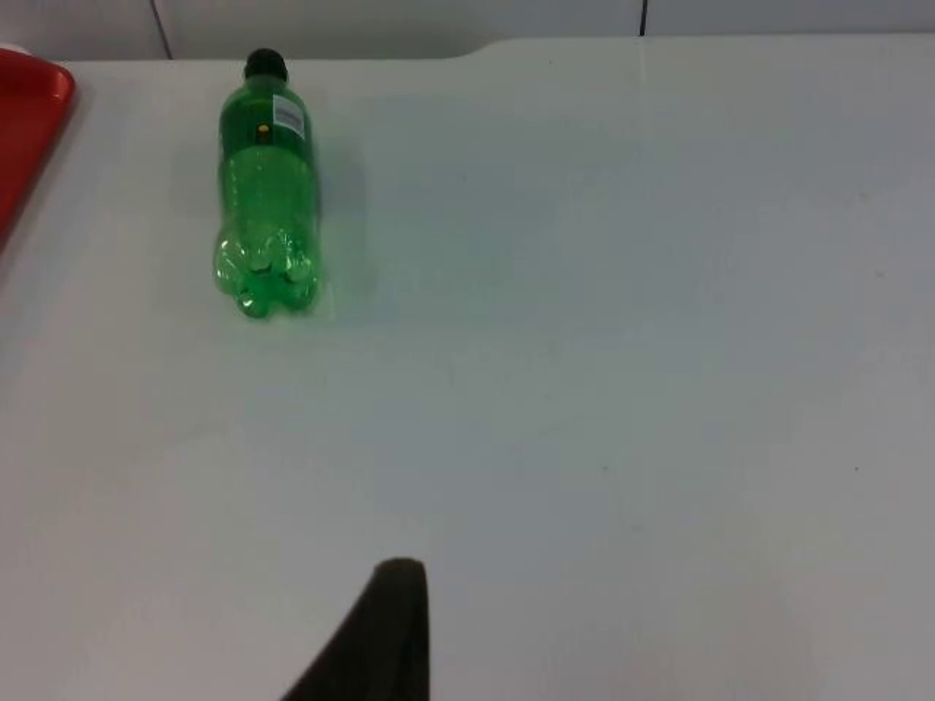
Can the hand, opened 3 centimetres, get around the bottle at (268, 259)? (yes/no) No.
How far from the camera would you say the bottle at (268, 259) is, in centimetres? 51.4
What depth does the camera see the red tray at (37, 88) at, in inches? 27.5
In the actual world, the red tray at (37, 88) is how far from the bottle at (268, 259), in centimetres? 32.6
